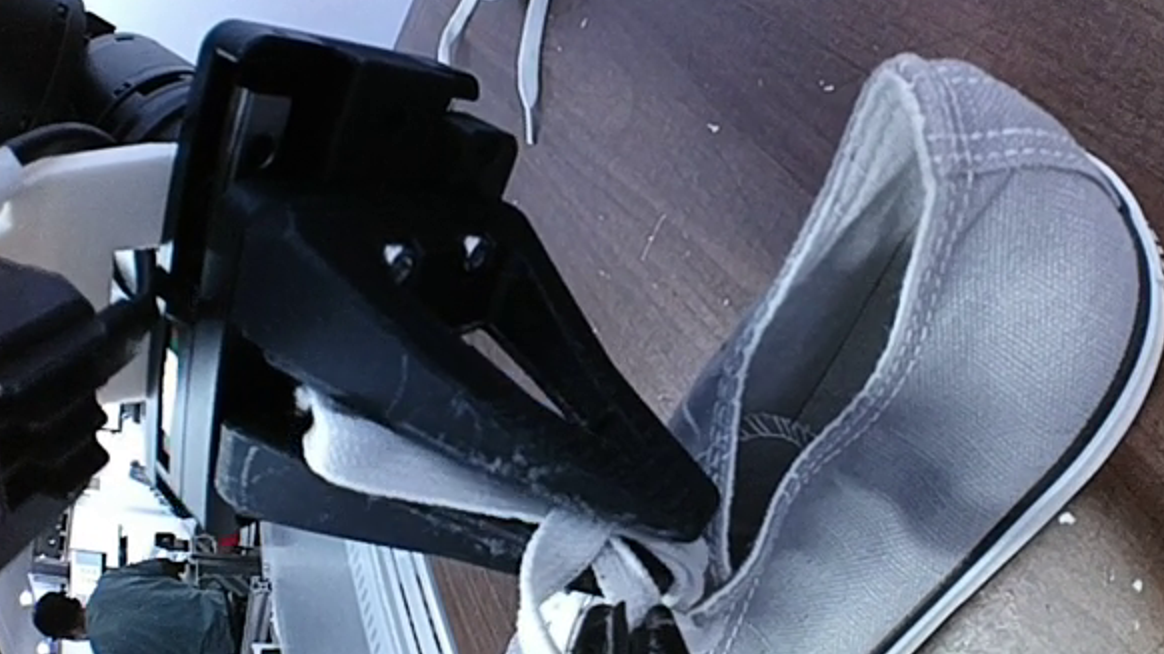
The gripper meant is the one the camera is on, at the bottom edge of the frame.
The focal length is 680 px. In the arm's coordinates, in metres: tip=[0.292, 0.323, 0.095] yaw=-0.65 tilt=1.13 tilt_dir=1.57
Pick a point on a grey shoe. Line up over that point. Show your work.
Grey shoe: pixel (945, 359)
Where the gripper would land: (827, 598)
Error right in the image ≈ 0.037 m
Error up in the image ≈ 0.038 m
Image right, in the arm's axes = (cos(yaw), sin(yaw)) = (cos(-0.65), sin(-0.65)) = (0.796, -0.605)
Image up, in the arm's axes = (-sin(yaw), cos(yaw)) = (0.605, 0.796)
Move = error right × image right + error up × image up = 0.037 × (0.796, -0.605) + 0.038 × (0.605, 0.796) = (0.052, 0.008) m
Goal = tip + move = (0.292, 0.323) + (0.052, 0.008) = (0.344, 0.331) m
Distance to move = √(0.052² + 0.008²) = 0.053 m
Lined up before the move (within 0.02 m)? 0.053 ≥ 0.02, so no
